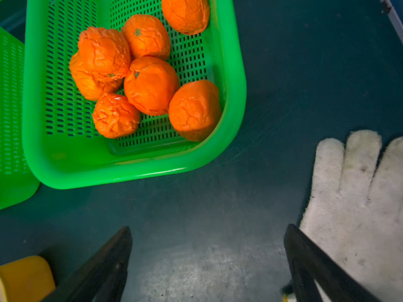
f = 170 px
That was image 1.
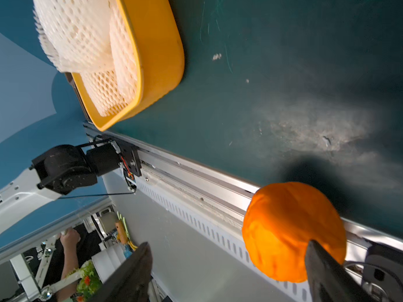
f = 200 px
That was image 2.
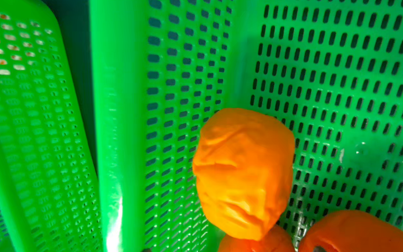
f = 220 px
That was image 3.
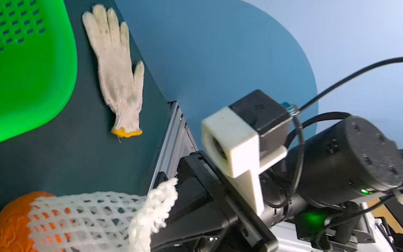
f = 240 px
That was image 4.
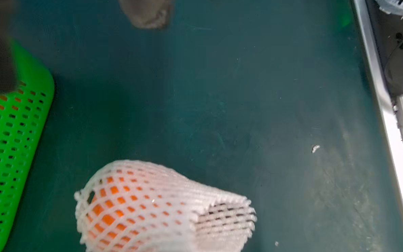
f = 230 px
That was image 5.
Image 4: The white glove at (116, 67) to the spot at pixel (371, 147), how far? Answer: roughly 13.3 in
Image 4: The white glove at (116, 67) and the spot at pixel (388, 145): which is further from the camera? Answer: It's the white glove at (116, 67).
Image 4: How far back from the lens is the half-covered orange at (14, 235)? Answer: Its depth is about 6.8 in.
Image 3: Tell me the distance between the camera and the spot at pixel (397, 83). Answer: The camera is 4.9 in from the spot at pixel (397, 83).
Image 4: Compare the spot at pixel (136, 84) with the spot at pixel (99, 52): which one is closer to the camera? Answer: The spot at pixel (99, 52) is closer.
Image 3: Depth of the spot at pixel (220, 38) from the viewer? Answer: The depth is 5.7 in.
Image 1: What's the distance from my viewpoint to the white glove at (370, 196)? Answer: It's 7.2 in away.
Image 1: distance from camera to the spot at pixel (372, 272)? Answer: About 7.0 in.
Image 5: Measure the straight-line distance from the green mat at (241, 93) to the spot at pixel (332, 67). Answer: Looks like 3.4 in.
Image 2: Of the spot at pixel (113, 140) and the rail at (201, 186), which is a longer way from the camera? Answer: The spot at pixel (113, 140) is deeper.
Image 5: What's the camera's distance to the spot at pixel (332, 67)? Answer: Estimated at 7.7 in.
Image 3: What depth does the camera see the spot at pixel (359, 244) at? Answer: The spot at pixel (359, 244) sits about 4.3 in away.
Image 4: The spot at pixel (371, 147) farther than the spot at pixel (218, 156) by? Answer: About 2.6 in.
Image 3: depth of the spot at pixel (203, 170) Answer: 4.8 in.
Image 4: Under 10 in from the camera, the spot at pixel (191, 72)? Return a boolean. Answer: false
